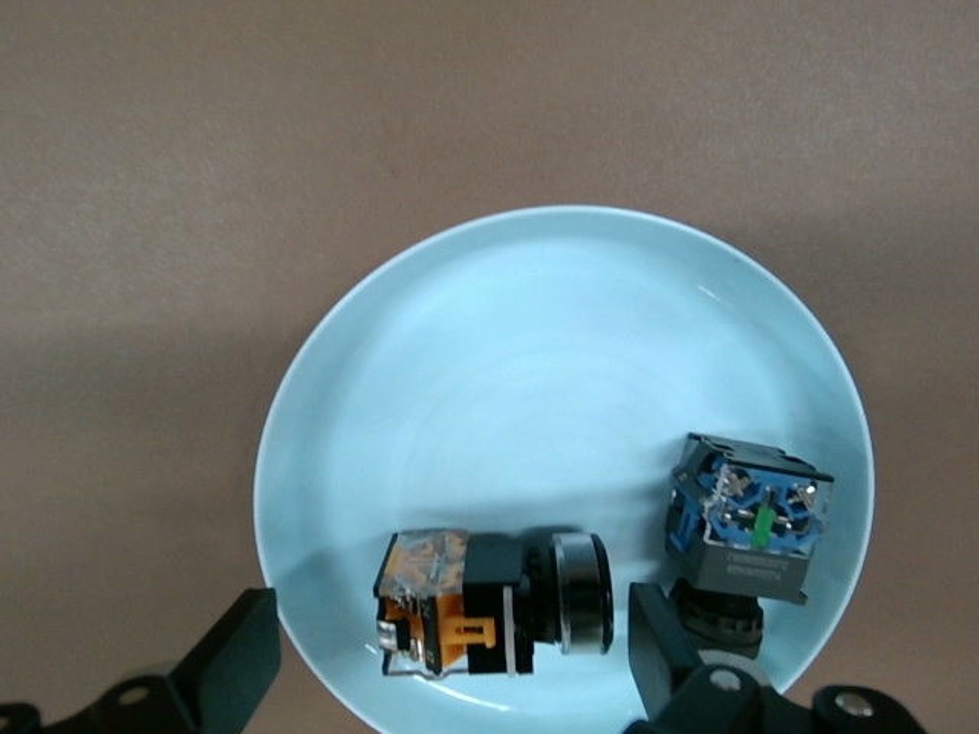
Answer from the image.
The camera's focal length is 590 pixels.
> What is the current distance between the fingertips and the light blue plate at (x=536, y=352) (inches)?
2.9
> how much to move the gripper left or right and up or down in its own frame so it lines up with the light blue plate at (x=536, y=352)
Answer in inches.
0.9 right; 2.6 up
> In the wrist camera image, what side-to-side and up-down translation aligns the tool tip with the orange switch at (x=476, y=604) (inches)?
0.2 right; 0.0 down
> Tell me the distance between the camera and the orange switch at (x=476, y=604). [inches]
6.4
